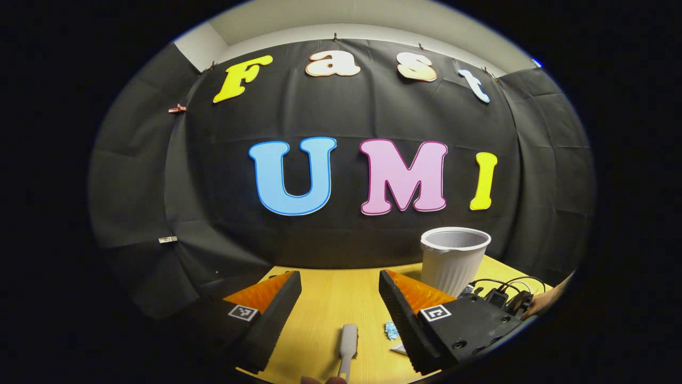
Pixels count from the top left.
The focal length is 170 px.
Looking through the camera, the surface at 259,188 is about 599 mm away.
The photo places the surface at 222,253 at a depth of 622 mm.
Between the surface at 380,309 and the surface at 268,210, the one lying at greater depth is the surface at 268,210.
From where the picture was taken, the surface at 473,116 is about 513 mm away.
